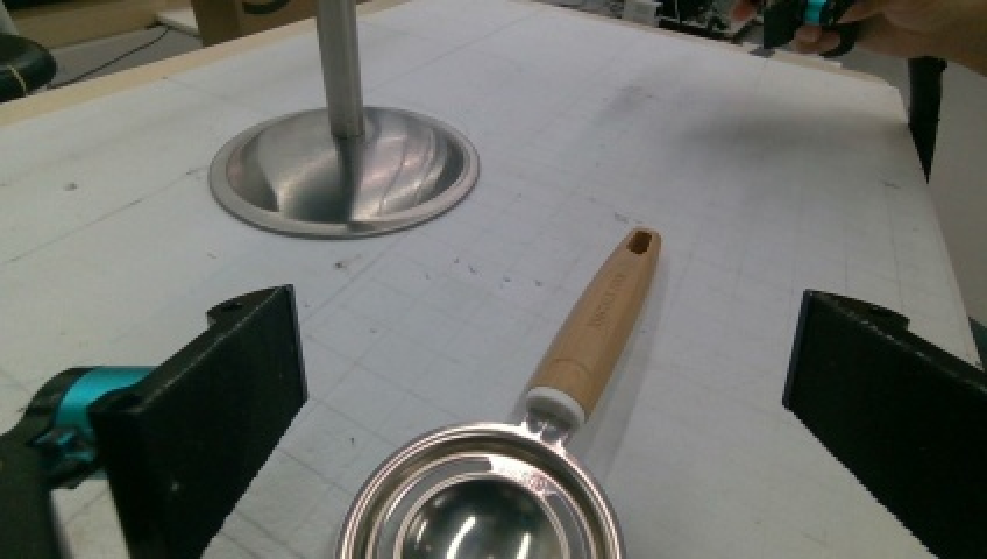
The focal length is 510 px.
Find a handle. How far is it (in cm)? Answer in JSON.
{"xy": [571, 378], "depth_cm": 16.3}
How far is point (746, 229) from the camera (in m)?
0.275
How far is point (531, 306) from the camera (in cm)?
21.5
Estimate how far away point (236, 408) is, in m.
0.073
